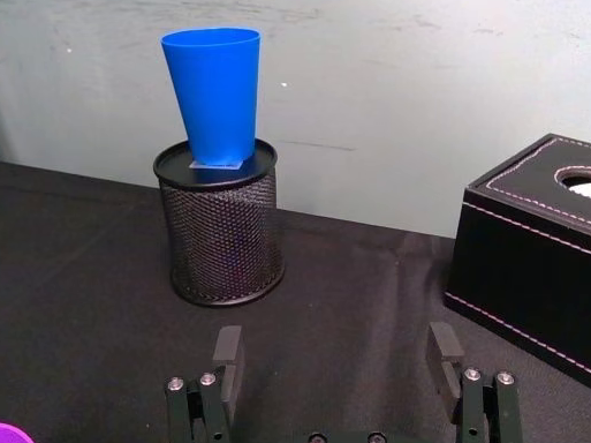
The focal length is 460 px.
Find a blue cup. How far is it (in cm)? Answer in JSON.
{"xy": [212, 62], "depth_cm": 26.8}
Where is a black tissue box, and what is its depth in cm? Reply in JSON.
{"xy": [562, 270], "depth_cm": 24.7}
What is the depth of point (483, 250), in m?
0.281
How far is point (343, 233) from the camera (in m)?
0.397
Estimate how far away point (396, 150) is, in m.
0.653
